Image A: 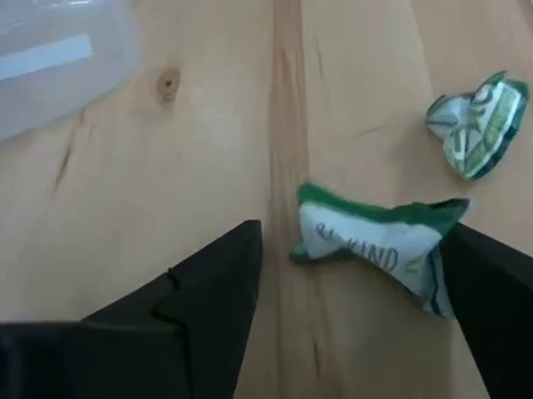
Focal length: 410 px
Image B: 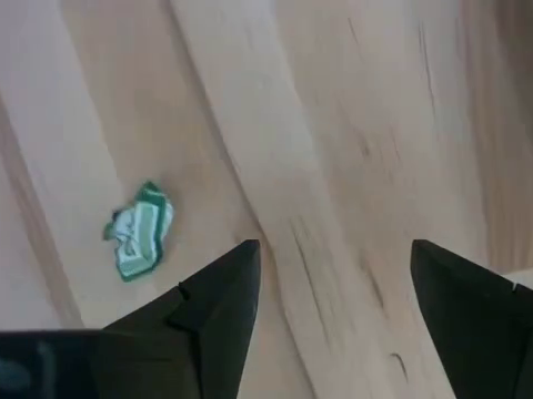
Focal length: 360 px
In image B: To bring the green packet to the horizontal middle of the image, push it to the right.
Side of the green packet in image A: right.
